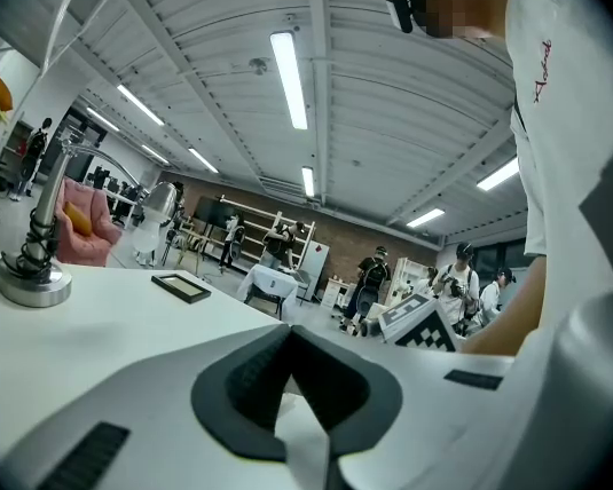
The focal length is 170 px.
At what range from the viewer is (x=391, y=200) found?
372.0 centimetres

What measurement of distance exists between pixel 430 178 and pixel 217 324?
11.029 feet

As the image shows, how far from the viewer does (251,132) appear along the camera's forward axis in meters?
2.81

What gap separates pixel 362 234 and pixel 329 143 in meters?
2.67

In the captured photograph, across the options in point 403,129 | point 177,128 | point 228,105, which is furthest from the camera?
point 177,128

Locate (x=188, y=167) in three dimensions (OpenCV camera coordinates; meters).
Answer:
(-3.646, -2.406, 4.372)

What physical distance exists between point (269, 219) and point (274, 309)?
8.502ft

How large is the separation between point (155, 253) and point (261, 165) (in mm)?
3171

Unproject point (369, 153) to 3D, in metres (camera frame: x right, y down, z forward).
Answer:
(1.030, -1.449, 2.506)

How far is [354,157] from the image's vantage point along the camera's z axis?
2734mm

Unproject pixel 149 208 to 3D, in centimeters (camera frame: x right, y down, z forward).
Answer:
(-26.6, -6.0, 22.4)

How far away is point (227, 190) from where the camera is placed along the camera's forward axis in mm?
4455

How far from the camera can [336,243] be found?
4558 mm

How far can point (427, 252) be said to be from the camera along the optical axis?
4.61 meters

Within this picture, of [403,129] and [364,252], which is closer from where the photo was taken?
[403,129]

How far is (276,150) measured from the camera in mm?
3230

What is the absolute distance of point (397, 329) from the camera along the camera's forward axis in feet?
0.45

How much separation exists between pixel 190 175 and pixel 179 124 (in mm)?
1747

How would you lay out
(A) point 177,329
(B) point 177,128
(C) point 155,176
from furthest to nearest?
(C) point 155,176
(B) point 177,128
(A) point 177,329

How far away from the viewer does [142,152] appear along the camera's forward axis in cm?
320.8

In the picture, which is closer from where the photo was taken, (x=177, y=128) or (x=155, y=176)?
(x=177, y=128)

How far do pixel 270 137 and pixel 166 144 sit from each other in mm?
3447

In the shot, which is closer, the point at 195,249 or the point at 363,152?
the point at 363,152
